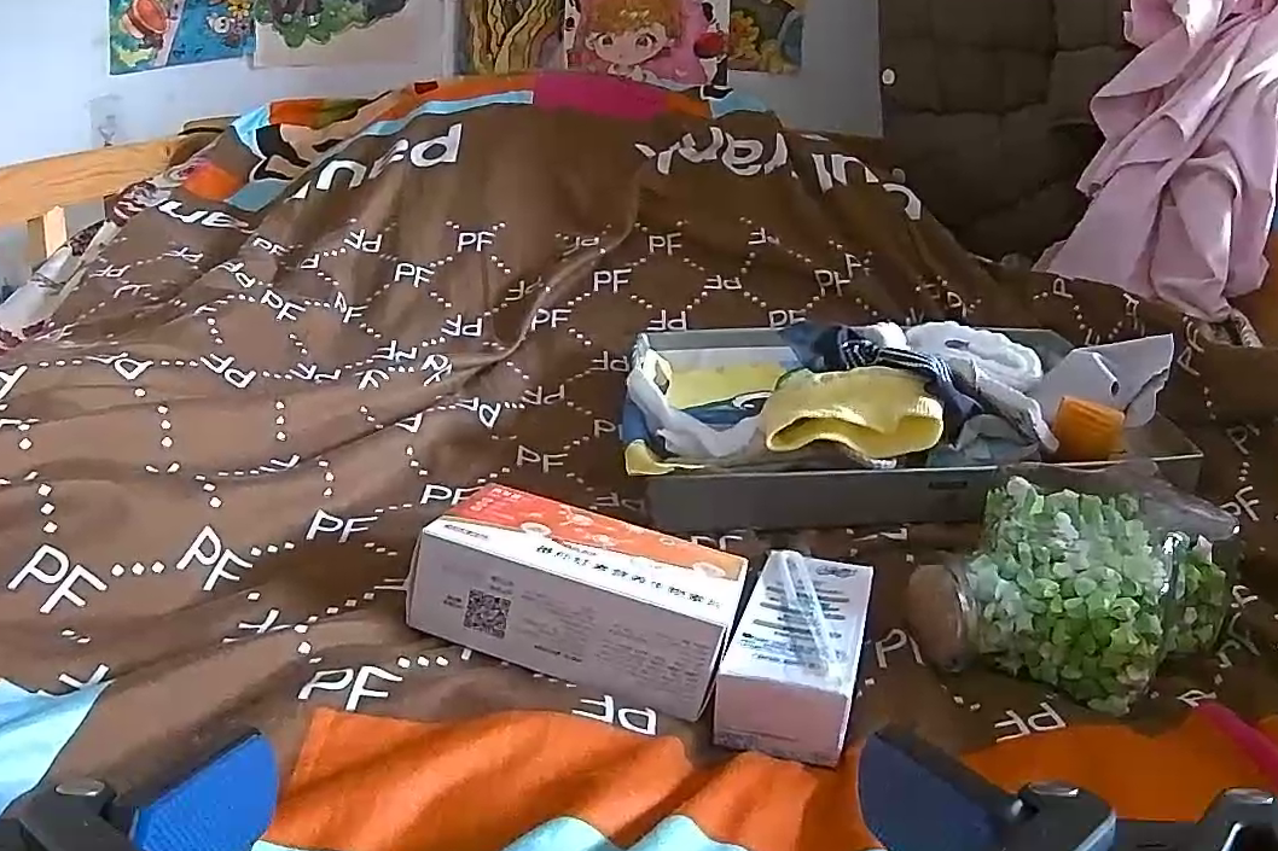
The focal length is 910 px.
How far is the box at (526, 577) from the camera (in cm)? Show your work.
Real size ≈ 12.6 cm
Edge pixels: (418, 542), (723, 642)
Apparent size = √((723 - 418)² + (642 - 542)²) = 321 px
Distance from the camera = focal length · real size / apparent size = 910 · 12.6 / 321 = 35.7 cm
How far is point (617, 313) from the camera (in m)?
0.74
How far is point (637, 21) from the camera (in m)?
1.20
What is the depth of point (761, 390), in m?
0.67
